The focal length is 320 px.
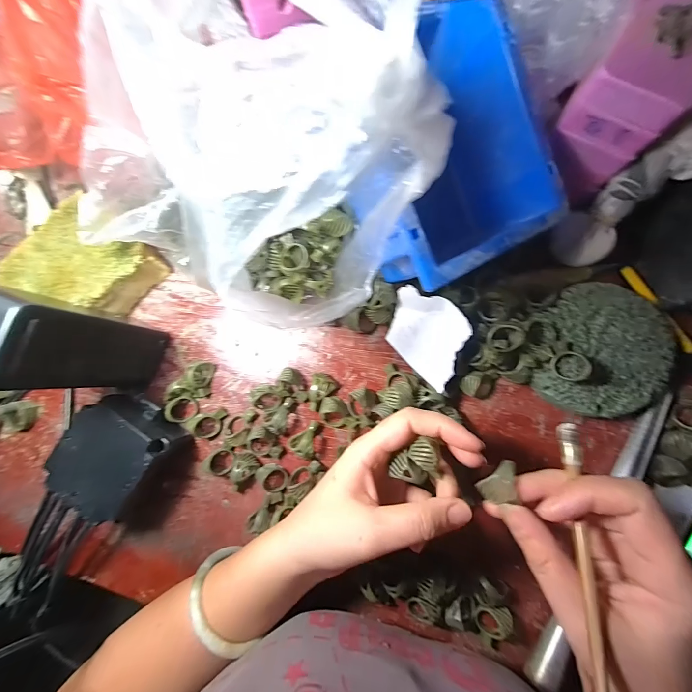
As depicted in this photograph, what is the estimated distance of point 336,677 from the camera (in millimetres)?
181

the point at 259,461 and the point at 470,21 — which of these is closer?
the point at 470,21

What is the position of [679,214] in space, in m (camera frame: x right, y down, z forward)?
(0.246, -0.097, 0.236)

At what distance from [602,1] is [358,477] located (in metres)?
0.315

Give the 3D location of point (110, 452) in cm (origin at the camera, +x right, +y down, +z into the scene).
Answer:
(-18.3, 8.3, 24.9)

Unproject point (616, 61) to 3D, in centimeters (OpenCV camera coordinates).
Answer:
(15.0, -15.9, 17.8)

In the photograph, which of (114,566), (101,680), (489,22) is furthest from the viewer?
(114,566)

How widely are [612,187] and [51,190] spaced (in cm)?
51.6

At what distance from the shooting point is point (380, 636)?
0.212 m

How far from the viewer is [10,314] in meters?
0.176

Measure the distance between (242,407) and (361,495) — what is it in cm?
14.6

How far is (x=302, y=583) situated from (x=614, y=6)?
1.303 feet

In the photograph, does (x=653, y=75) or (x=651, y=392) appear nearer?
(x=653, y=75)

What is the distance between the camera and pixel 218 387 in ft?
0.976

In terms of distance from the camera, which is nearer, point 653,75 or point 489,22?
point 653,75

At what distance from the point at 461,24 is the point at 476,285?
0.567 ft

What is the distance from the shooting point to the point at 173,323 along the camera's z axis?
0.309 m

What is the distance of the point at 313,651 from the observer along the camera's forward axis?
0.626 feet

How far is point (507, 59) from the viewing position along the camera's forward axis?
0.199 metres

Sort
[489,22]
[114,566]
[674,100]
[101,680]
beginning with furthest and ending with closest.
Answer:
[114,566]
[101,680]
[489,22]
[674,100]

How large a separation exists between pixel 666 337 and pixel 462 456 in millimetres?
186

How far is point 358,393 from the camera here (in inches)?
10.37

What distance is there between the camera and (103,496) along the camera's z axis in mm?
244
